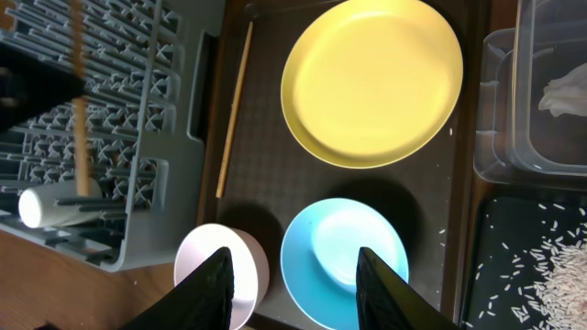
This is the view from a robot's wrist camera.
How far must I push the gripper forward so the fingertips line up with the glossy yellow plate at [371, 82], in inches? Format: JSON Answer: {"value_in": 10.0}
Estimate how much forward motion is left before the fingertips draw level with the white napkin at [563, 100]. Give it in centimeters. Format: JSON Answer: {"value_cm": 14.6}
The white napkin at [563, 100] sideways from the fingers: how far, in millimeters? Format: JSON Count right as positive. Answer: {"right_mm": 200}
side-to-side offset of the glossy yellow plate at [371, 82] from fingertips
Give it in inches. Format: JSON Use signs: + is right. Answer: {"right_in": 3.3}
